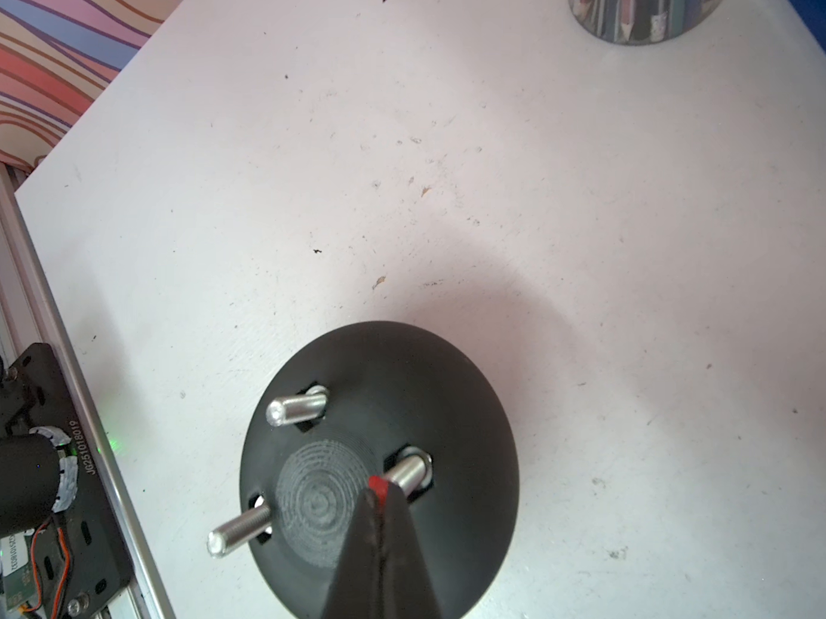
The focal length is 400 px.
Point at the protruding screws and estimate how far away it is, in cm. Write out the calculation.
Position in the image: (241, 527)
Edges: (208, 549), (272, 510)
Apparent size = √((272 − 208)² + (549 − 510)²) = 75 px
Real size ≈ 2.2 cm
Depth = focal length × real size ÷ apparent size = 400 × 2.2 ÷ 75 = 11.7 cm
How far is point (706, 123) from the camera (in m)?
0.225
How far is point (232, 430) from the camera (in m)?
0.275
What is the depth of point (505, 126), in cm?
26.0
